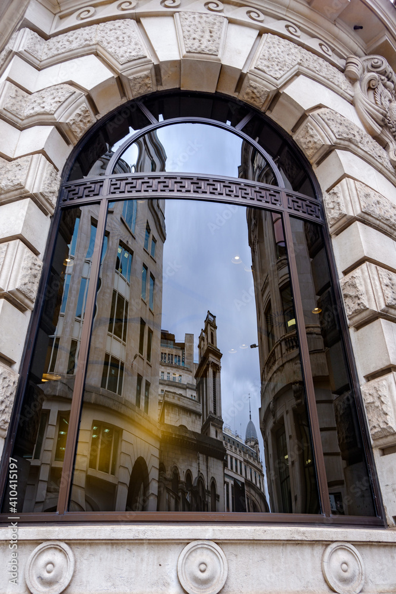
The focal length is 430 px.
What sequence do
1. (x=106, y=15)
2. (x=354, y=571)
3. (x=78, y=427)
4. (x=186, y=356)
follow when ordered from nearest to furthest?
(x=354, y=571)
(x=78, y=427)
(x=186, y=356)
(x=106, y=15)

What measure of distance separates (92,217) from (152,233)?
3.06 ft

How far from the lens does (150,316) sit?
19.7 feet

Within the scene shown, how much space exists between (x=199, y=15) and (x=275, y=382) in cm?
590

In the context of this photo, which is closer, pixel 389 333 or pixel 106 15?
pixel 389 333

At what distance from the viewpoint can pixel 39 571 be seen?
342 cm

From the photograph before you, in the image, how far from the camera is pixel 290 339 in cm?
564

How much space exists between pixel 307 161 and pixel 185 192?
2052 millimetres

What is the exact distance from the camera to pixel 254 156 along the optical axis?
6.83 m

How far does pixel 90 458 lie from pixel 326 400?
9.48ft

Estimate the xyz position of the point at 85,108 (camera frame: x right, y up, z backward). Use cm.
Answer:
(-162, 270, -622)

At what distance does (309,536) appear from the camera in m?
3.69

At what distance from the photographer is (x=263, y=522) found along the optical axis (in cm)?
404

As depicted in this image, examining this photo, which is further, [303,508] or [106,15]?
[106,15]

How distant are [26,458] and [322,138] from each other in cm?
565

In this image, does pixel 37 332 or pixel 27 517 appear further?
pixel 37 332

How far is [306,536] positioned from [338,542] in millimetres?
313

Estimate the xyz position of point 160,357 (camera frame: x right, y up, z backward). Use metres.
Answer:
(-0.51, -0.81, -5.76)

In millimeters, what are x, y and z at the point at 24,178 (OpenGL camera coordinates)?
(-2138, 1456, -5324)

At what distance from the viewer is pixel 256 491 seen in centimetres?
482

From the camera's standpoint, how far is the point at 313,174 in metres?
6.52

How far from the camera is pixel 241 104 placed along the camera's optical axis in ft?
23.3

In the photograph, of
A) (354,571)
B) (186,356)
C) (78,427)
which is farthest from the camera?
(186,356)
